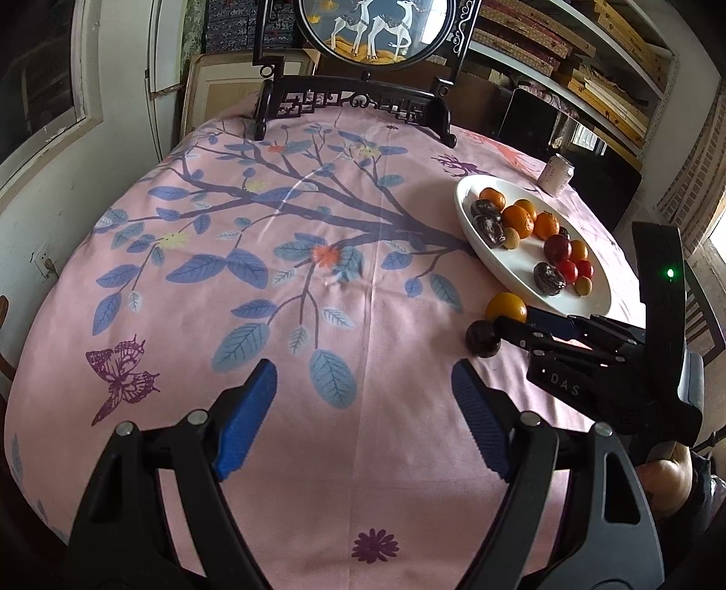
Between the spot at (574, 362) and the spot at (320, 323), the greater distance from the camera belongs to the spot at (320, 323).
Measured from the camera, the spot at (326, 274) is 8.9 inches away.
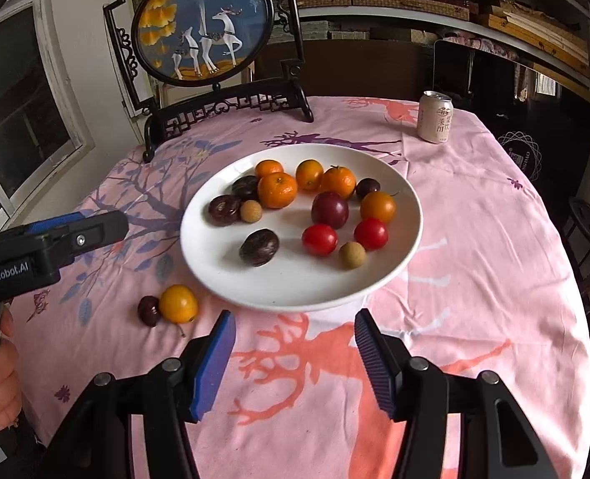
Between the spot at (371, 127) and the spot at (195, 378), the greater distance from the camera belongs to the spot at (371, 127).
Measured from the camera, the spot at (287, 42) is 38.1 inches away.
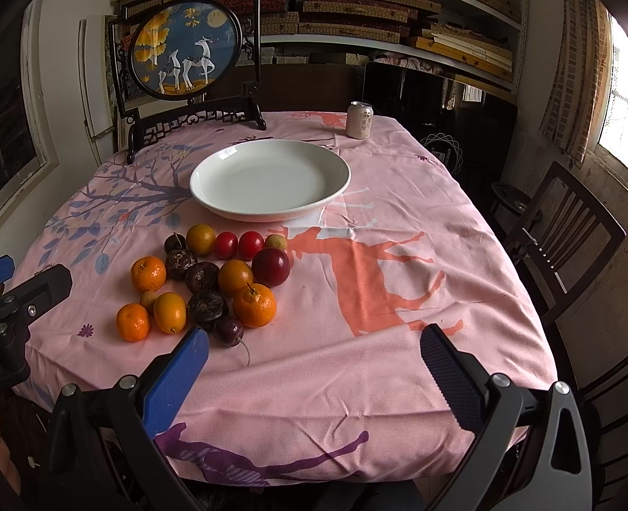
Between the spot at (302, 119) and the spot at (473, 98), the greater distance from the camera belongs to the spot at (473, 98).
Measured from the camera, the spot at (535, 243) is 23.2 inches away.
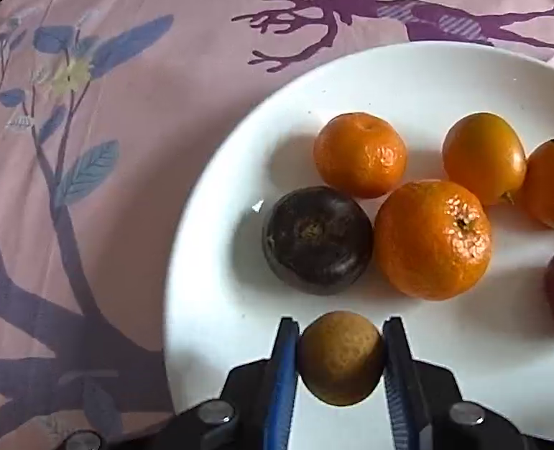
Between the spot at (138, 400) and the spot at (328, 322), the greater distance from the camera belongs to the spot at (138, 400).
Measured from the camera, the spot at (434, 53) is 7.7 inches away.
